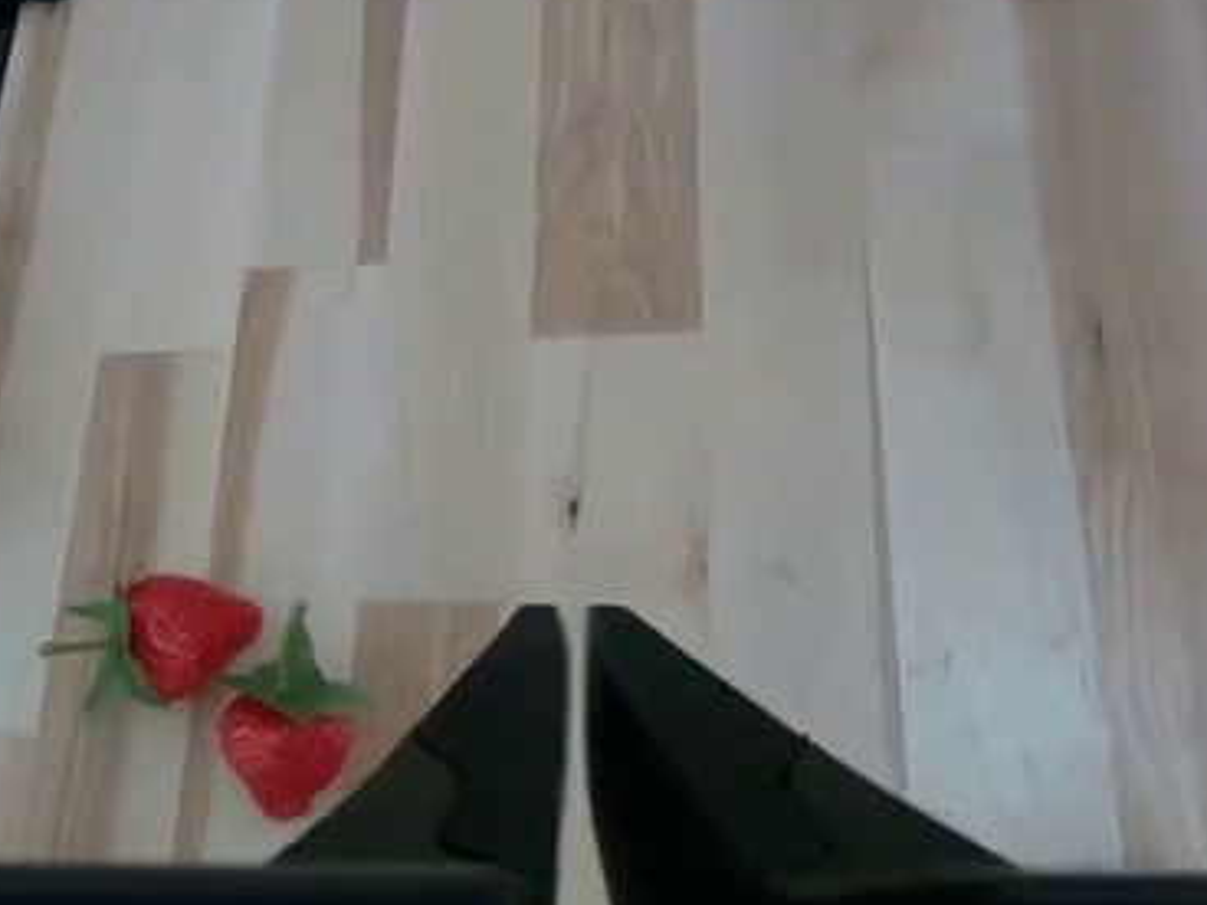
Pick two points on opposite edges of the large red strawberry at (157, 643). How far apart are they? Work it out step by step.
Actual size ≈ 3.0 cm
Edges: (133, 585), (180, 697)
Size in pixels = sqrt((180 - 133)^2 + (697 - 585)^2) = 121 px
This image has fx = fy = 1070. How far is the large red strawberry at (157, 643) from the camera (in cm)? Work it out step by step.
Distance from the camera = focal length * actual size / size in pixels = 1070 * 3.0 / 121 = 26.5 cm
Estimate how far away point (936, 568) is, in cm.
25.7
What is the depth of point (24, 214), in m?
0.344
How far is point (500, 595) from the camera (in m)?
0.275
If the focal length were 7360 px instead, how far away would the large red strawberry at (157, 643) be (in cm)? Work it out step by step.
Distance from the camera = focal length * actual size / size in pixels = 7360 * 3.0 / 121 = 182.5 cm
